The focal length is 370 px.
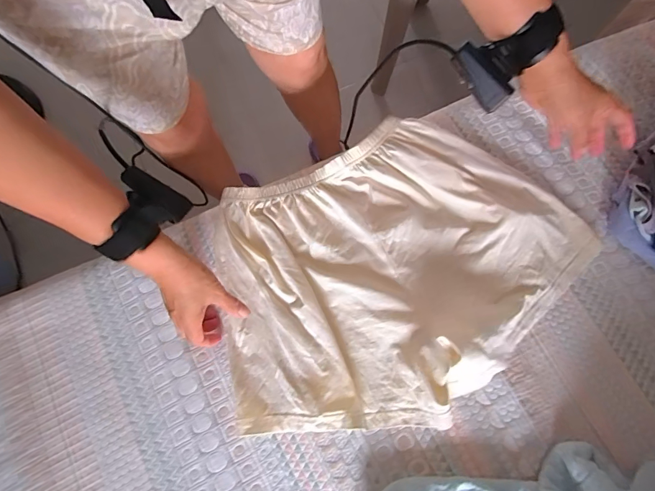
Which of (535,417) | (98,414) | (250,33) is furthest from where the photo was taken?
(250,33)

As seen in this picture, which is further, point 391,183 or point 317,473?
point 391,183

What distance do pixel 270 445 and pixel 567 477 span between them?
34.5 centimetres

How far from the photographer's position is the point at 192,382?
0.47m

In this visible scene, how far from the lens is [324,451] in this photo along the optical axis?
1.434 feet

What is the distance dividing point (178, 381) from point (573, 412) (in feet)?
1.61

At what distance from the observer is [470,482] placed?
0.40m

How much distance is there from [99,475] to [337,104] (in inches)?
27.84

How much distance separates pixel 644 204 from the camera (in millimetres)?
439

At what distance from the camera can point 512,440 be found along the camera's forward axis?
1.385ft

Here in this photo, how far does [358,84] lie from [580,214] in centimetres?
99.2

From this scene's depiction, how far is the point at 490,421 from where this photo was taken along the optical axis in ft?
1.41

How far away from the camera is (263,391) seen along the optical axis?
46.0cm

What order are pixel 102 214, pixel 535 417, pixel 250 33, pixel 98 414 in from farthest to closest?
1. pixel 250 33
2. pixel 98 414
3. pixel 535 417
4. pixel 102 214

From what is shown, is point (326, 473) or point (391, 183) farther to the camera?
point (391, 183)

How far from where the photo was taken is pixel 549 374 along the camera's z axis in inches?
17.19

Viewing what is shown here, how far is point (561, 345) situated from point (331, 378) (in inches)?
11.45

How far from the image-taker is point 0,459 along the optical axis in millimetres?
466

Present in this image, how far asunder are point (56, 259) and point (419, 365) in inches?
41.25

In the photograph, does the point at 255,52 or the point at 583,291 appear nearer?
the point at 583,291

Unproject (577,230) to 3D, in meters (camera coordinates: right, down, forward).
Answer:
(0.331, -0.019, 0.470)

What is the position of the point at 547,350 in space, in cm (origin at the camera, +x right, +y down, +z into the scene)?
(27.7, 13.3, 44.4)

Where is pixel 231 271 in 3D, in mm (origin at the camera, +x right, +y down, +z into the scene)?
(-127, 36, 507)
